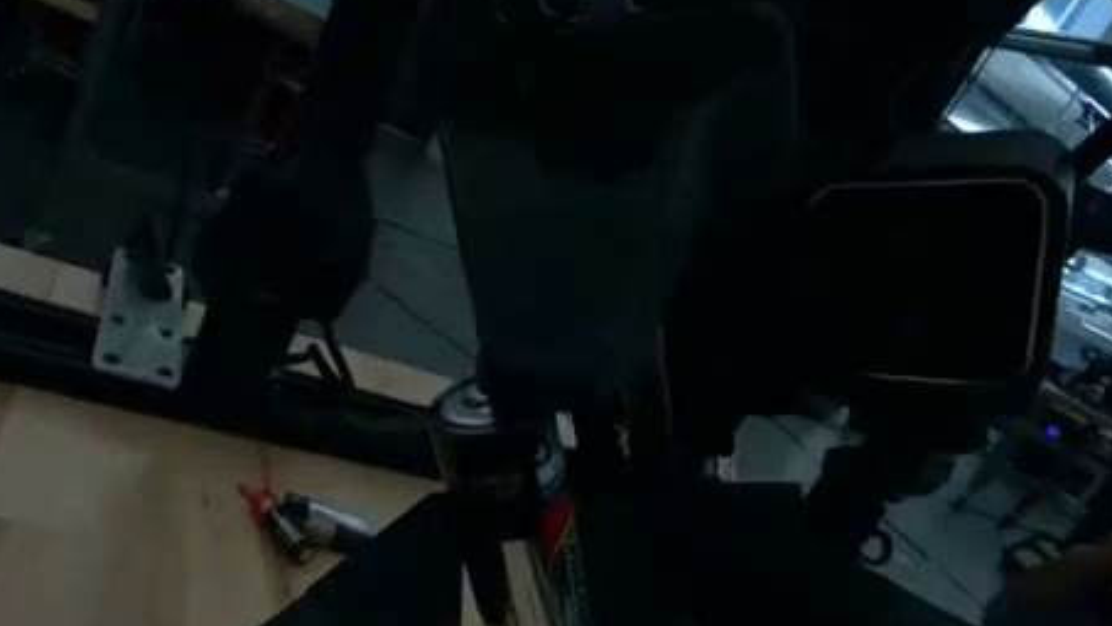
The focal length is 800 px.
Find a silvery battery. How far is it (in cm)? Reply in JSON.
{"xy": [504, 470], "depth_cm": 9.0}
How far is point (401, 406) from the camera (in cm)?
60.2
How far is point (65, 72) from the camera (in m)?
2.402
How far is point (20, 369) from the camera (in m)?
0.441
